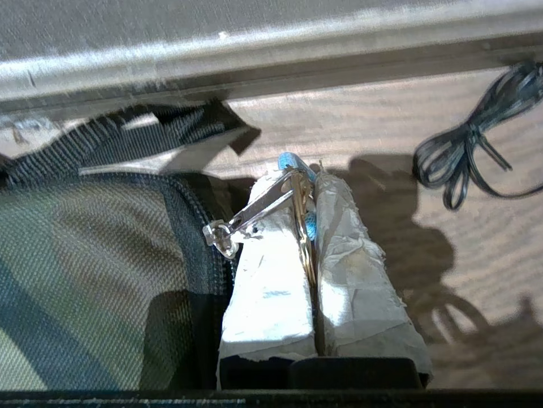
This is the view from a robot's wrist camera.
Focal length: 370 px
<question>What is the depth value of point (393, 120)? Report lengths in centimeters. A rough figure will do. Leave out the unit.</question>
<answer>28</answer>
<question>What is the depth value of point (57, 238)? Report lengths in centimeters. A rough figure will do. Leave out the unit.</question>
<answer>12</answer>
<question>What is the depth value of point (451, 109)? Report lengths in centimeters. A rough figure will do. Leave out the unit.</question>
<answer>27</answer>
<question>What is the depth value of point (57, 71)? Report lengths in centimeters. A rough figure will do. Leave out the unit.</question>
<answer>23</answer>
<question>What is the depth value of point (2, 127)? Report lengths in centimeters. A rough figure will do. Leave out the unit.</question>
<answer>28</answer>
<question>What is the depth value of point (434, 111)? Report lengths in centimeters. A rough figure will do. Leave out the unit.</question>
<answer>27</answer>
